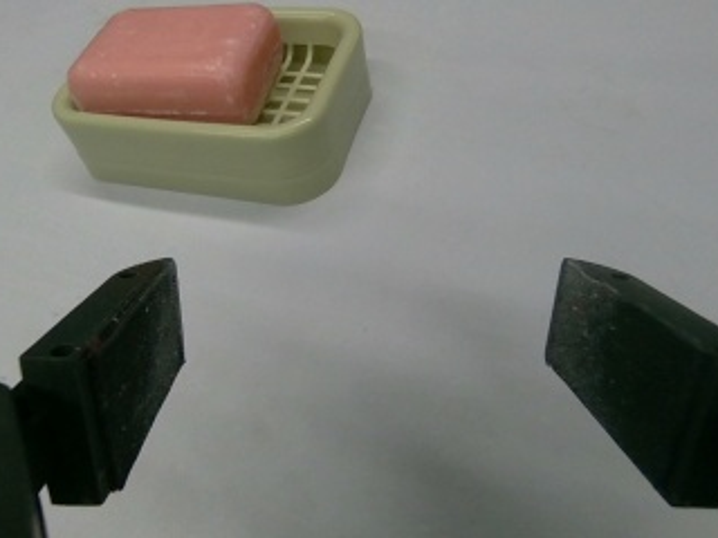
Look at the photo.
In terms of distance to the camera, which is greater: the spot at <573, 254> or the spot at <333, 422>?
That's the spot at <573, 254>.

Depth estimate for the spot at <371, 492>, please. No need to be exact.
Its depth is about 13 centimeters.

what is distance of the spot at <245, 30> to the camera
No need to be exact.
The camera is 18 centimeters from the spot at <245, 30>.

how far away is the spot at <70, 182> from the camera in this shot
No need to be exact.
About 21 centimeters.

Please report the distance between the lens and the spot at <564, 501>. No need to be exact.
Roughly 13 centimeters.

Depth reading at the spot at <660, 447>? No need to be exact.
Depth: 8 centimeters.

